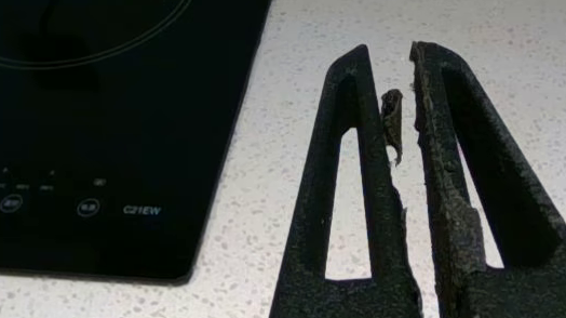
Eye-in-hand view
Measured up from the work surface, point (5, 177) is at 0.00 m.
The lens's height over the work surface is 0.32 m.
